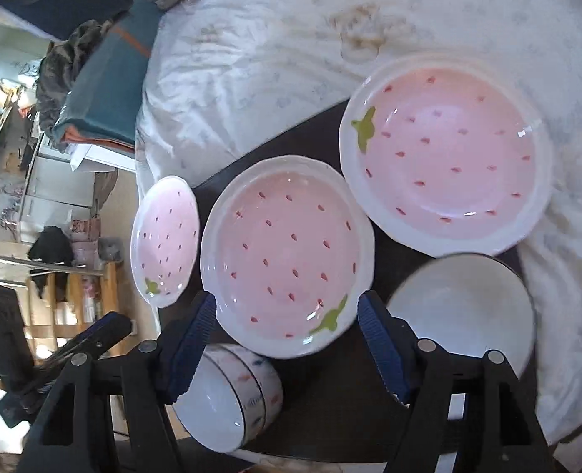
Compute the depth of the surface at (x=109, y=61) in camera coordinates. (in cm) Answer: About 45.6 cm.
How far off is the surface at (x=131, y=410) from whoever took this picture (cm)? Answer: About 4.5 cm.
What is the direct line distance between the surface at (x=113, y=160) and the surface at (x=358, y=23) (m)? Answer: About 0.995 m.
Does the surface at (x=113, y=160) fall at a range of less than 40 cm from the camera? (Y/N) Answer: N.
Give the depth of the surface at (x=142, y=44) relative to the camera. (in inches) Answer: About 23.3 in.
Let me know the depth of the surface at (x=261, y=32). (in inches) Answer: About 13.9 in.
